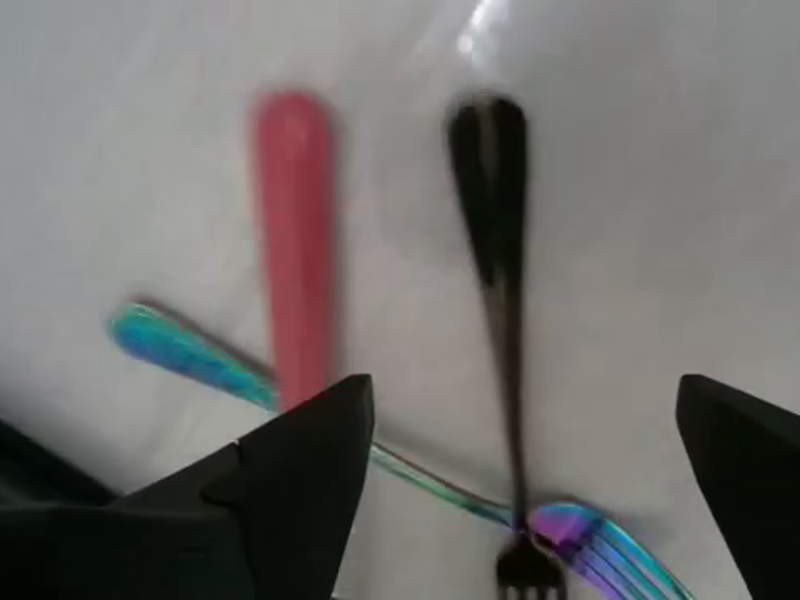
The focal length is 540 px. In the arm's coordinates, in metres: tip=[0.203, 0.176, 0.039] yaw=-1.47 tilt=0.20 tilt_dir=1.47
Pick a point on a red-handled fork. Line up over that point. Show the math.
Red-handled fork: pixel (294, 234)
Where the gripper would land: (550, 299)
Gap right in the image ≈ -0.083 m
Gap up in the image ≈ 0.020 m
Image right, in the arm's axes = (cos(yaw), sin(yaw)) = (cos(-1.47), sin(-1.47)) = (0.101, -0.995)
Image up, in the arm's axes = (-sin(yaw), cos(yaw)) = (0.995, 0.101)
Move = gap right · image right + gap up · image up = -0.083 · (0.101, -0.995) + 0.020 · (0.995, 0.101) = (0.012, 0.085) m
New position = tip + move = (0.203, 0.176) + (0.012, 0.085) = (0.215, 0.261) m
Distance to move = √(0.012² + 0.085²) = 0.086 m
Lined up to begin with (within 0.02 m)? 0.086 ≥ 0.02, so no
